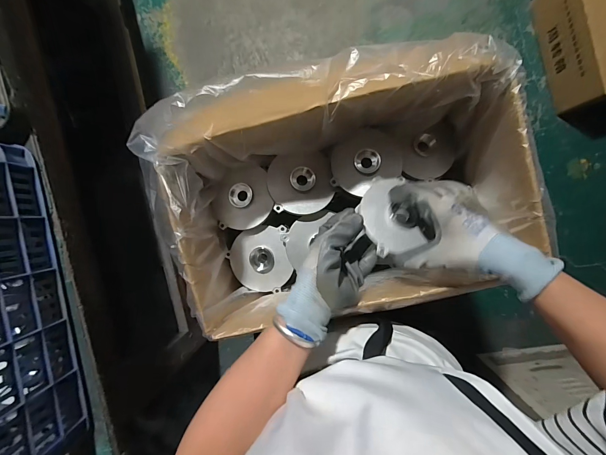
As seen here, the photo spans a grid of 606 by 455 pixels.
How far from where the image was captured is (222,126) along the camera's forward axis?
0.37m

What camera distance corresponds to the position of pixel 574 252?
1347mm

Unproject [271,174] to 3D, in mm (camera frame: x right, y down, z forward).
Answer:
(-50, -86, 486)

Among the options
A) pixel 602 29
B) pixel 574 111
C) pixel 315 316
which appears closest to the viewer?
pixel 315 316

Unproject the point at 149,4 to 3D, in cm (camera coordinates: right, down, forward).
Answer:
(-61.6, -89.6, 122.0)

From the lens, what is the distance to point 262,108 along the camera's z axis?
1.183ft

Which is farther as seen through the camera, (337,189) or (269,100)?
(337,189)

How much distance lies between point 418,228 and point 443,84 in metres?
0.18

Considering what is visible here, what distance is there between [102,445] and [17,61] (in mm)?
766

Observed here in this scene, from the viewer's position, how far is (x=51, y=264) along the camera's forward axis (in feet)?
1.92

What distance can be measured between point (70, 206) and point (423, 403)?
0.75 meters

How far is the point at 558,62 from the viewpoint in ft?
3.57

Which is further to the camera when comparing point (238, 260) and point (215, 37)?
point (215, 37)

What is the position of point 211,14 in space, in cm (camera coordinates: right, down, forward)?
(-36.8, -85.5, 121.6)

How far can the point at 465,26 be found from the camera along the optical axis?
1166 millimetres

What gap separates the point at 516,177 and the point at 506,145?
4.3 cm

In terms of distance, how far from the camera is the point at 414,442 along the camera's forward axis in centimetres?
20.2

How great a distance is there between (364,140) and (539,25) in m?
1.15

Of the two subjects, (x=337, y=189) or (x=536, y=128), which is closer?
(x=337, y=189)

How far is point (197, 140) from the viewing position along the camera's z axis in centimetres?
38.1

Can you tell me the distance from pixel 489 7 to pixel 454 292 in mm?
1306

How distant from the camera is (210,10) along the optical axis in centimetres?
121.4

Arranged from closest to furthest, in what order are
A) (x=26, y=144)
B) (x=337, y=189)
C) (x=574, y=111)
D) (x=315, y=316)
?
(x=315, y=316) < (x=337, y=189) < (x=26, y=144) < (x=574, y=111)
